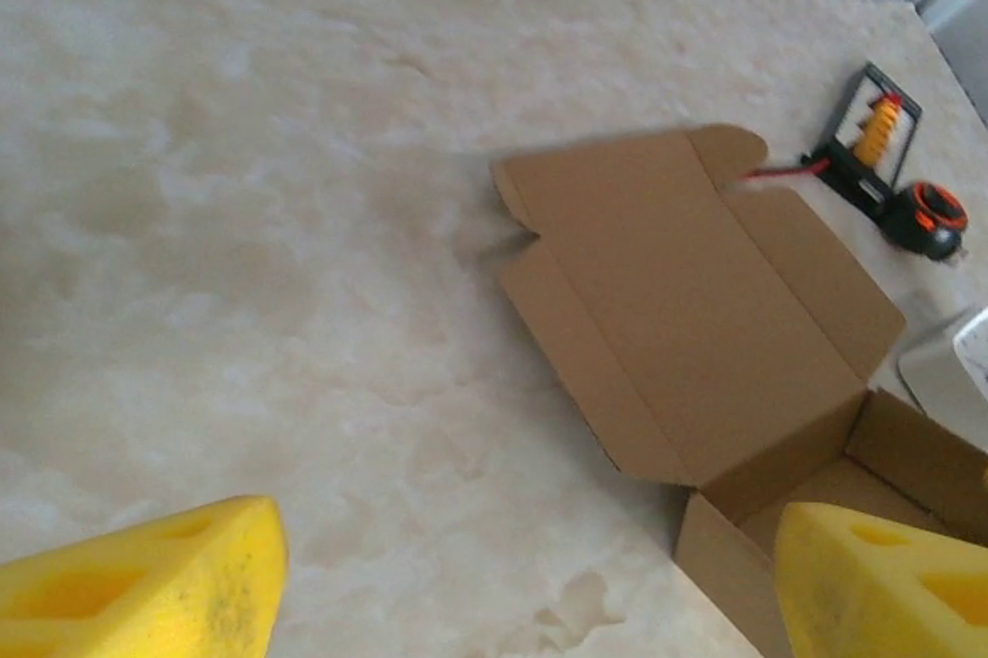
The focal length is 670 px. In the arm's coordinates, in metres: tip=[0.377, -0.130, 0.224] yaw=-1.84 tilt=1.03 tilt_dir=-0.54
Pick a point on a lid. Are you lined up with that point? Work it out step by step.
Lid: pixel (689, 303)
Where the gripper would land if lowered straight down: (310, 614)
Gap right in the picture ≈ 0.176 m
Gap up in the picture ≈ 0.162 m
Picture right, in the arm's axes = (cos(yaw), sin(yaw)) = (cos(-1.84), sin(-1.84)) = (-0.266, -0.964)
Picture up, in the arm's axes = (-sin(yaw), cos(yaw)) = (0.964, -0.266)
Move = gap right × picture right + gap up × picture up = 0.176 × (-0.266, -0.964) + 0.162 × (0.964, -0.266) = (0.109, -0.213) m
Goal = tip + move = (0.377, -0.130) + (0.109, -0.213) = (0.486, -0.343) m
Distance to move = √(0.109² + (-0.213)²) = 0.239 m
Lined up (within 0.02 m)? 0.239 ≥ 0.02, so no
